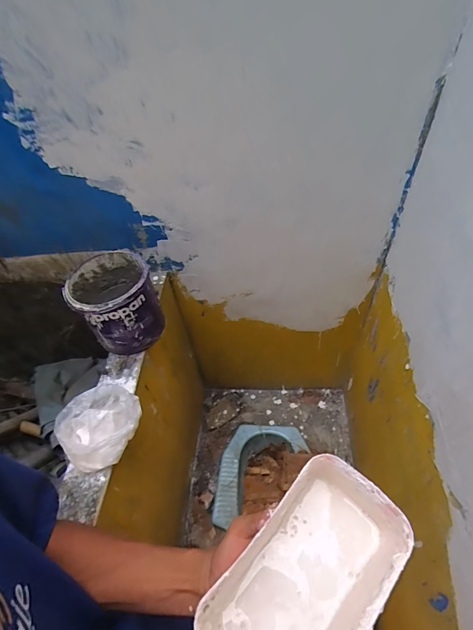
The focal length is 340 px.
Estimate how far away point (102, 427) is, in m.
0.65
